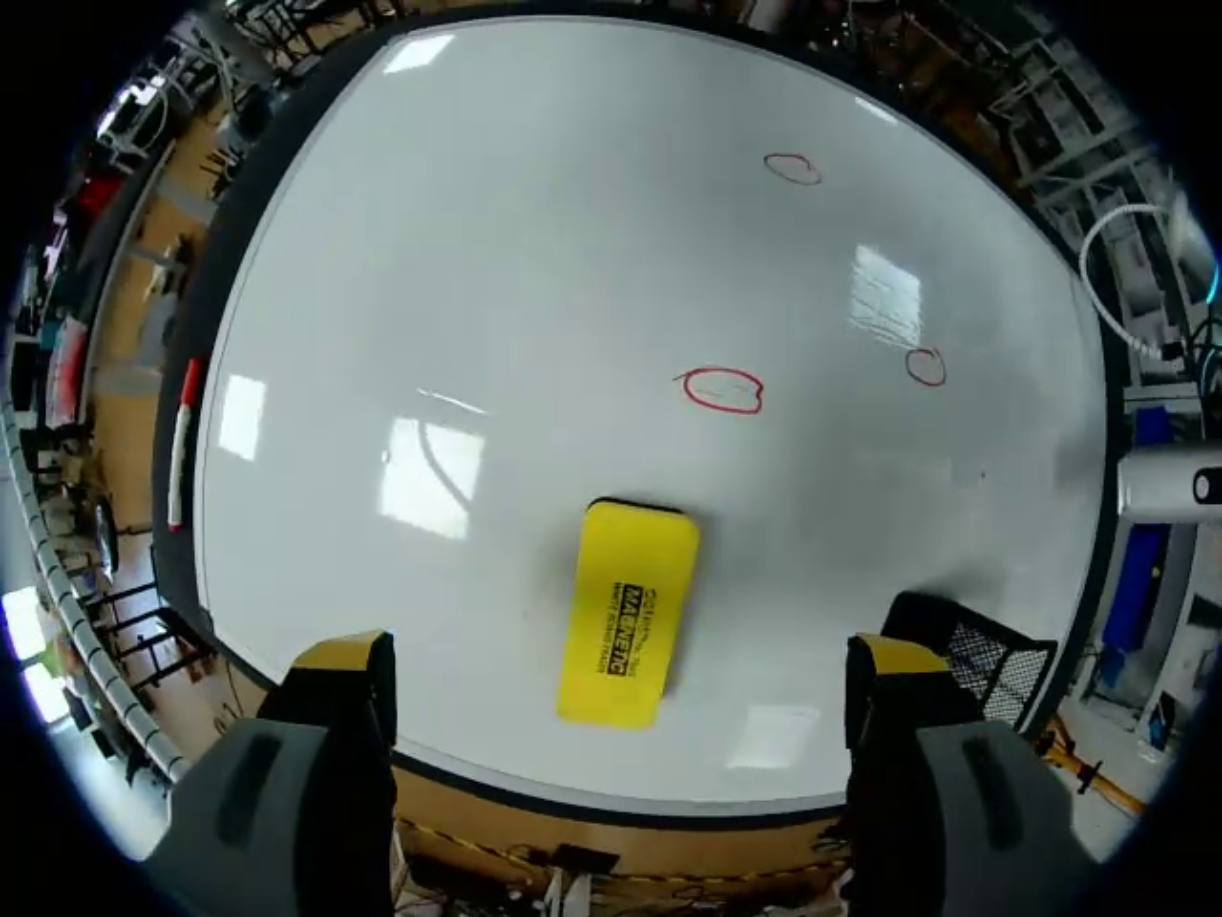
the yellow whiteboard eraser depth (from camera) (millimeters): 165
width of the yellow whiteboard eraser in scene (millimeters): 47
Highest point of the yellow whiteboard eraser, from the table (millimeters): 27
